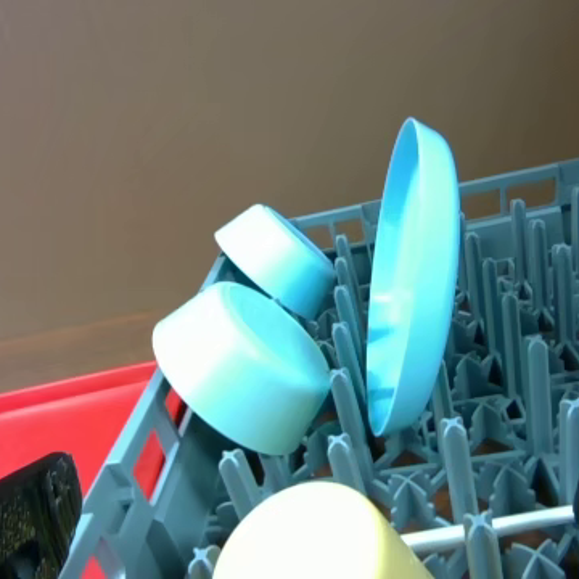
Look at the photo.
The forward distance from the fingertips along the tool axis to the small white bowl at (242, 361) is 170 millimetres.
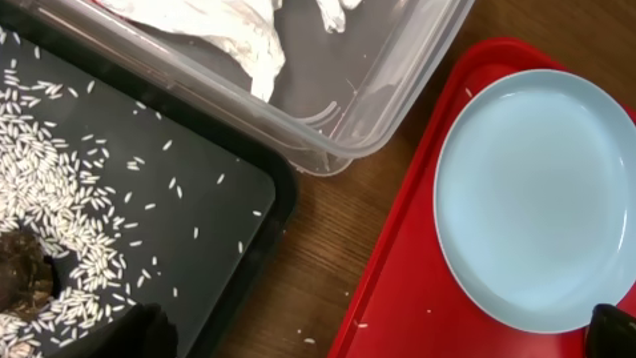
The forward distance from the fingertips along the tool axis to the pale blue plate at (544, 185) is 215 millimetres.
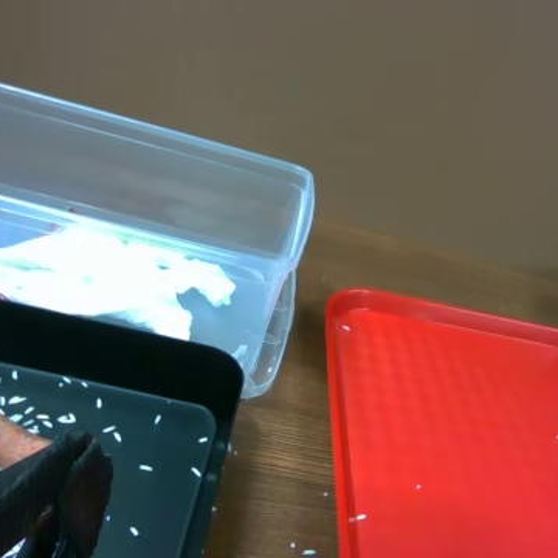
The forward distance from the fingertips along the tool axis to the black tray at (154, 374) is 178 millimetres.
